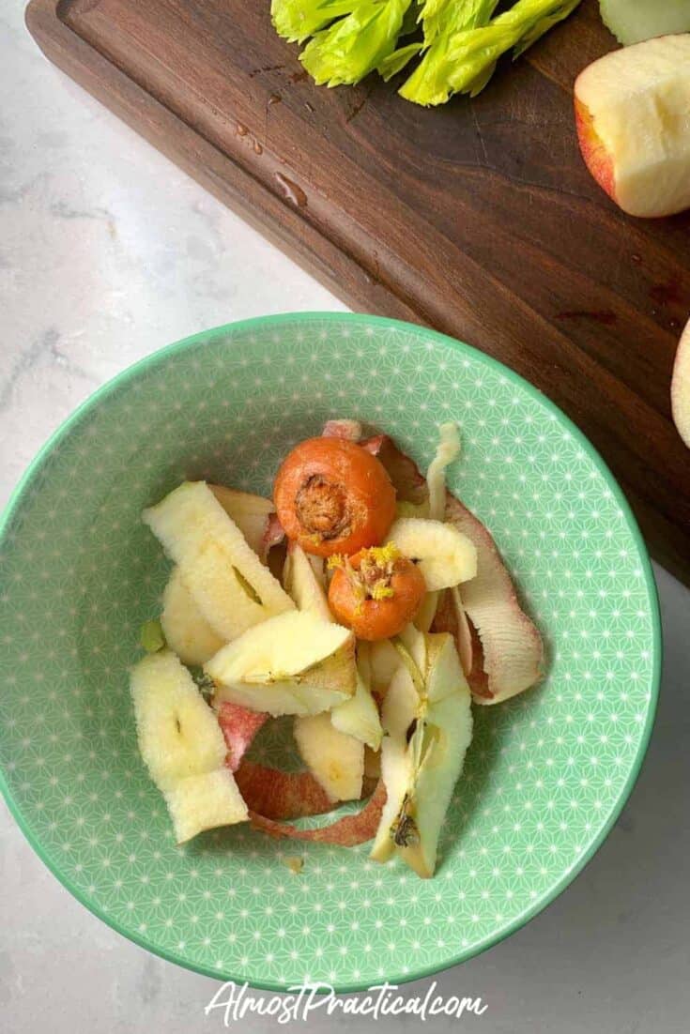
Please report the distance between the lens and the apple peel located at (481, 594). No need to be exact. Reply in plain English.
The apple peel located at (481, 594) sits 44 centimetres from the camera.
what depth is the peeled apple slice located at (423, 756) at
No need to be exact. Reply in plain English.
Judging by eye, the peeled apple slice located at (423, 756) is 42 centimetres from the camera.
the depth at pixel (369, 196)? No need to be exact. Reply in plain English.
The image puts pixel (369, 196) at a depth of 46 centimetres.
how far away is the apple peel located at (481, 594) from the peeled apple slice located at (423, 756)
No need to be exact. Reply in plain English.
The peeled apple slice located at (423, 756) and the apple peel located at (481, 594) are 5 centimetres apart.
Tell me the distance between the camera and pixel (605, 360). No need to be exact. Reply in plain English.
Measured from the camera, pixel (605, 360) is 46 centimetres away.
Say the depth of pixel (145, 519). No need to be exact. Reply in plain English.
The distance between the camera and pixel (145, 519) comes out to 44 centimetres.
In the actual world, pixel (386, 713) is how far from pixel (605, 360)? No need to be exact. Reply in plain English.
Measured in 3D, the distance from pixel (386, 713) to pixel (605, 360) is 12 centimetres.
